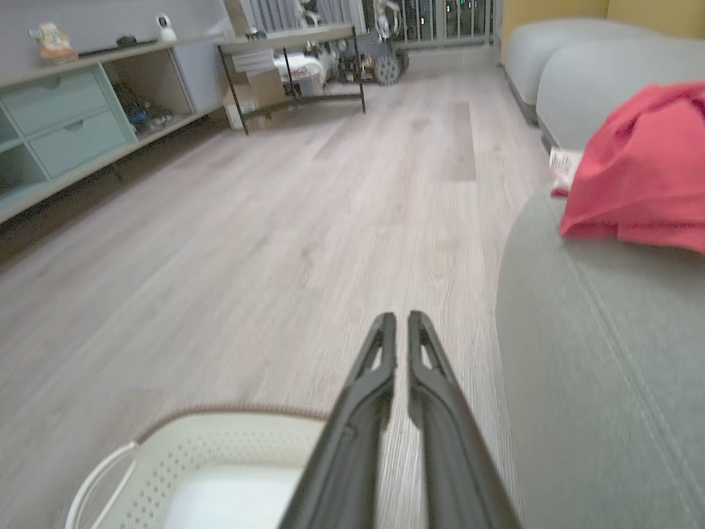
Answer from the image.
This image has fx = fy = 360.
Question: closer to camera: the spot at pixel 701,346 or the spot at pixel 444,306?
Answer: The spot at pixel 701,346

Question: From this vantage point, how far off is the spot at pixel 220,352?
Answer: About 32.5 in

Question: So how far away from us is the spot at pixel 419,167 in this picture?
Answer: About 58.7 in

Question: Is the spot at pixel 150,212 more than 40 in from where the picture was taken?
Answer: Yes

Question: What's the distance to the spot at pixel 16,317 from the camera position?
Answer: About 43.8 in

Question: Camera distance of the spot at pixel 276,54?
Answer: About 107.1 in

